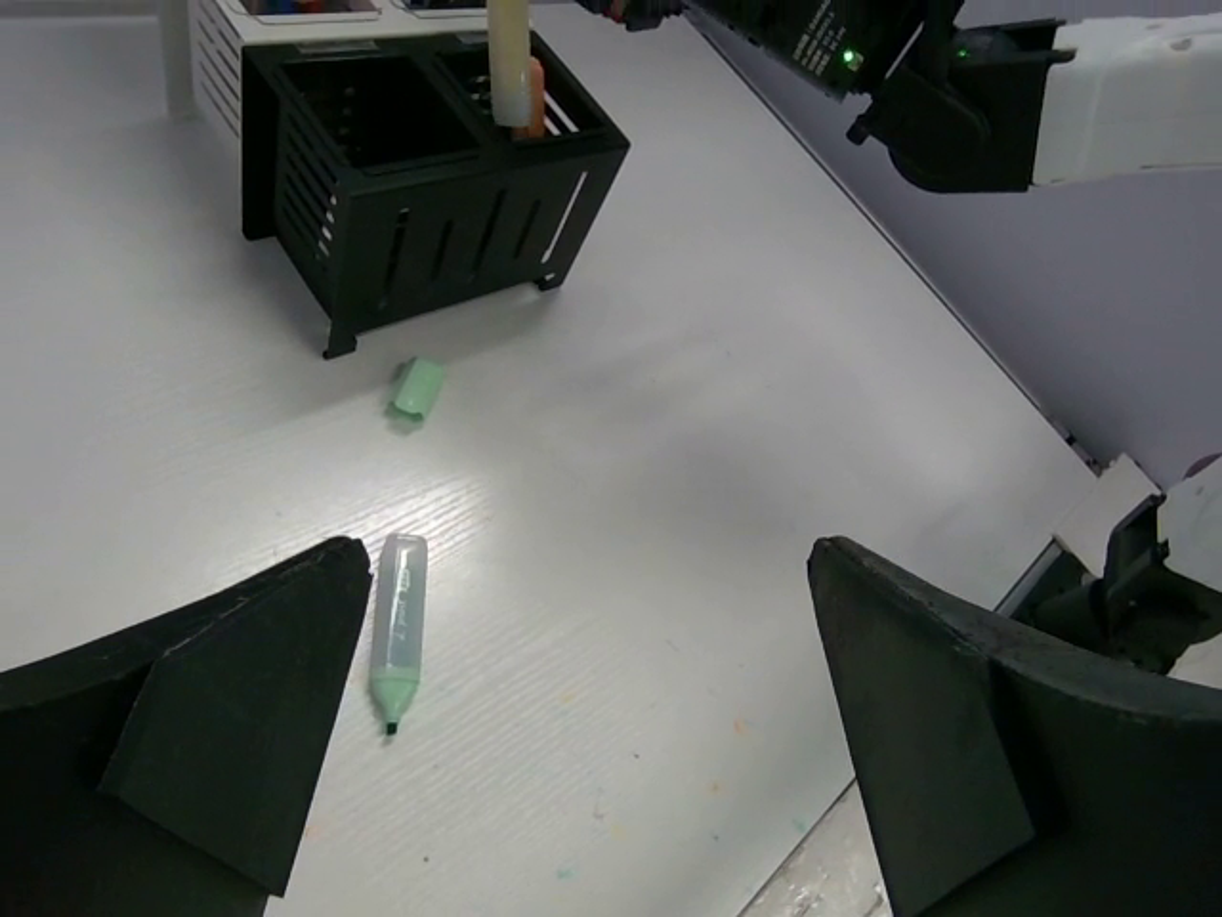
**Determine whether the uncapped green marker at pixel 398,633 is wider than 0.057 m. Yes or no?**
no

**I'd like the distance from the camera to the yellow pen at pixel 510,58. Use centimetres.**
around 40.4 cm

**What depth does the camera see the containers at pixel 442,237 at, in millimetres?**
around 415 mm

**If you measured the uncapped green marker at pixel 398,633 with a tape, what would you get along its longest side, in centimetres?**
around 10.4 cm

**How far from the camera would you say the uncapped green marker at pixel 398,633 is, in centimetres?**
around 38.1 cm

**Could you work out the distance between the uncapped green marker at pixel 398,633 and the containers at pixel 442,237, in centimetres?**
around 21.6 cm

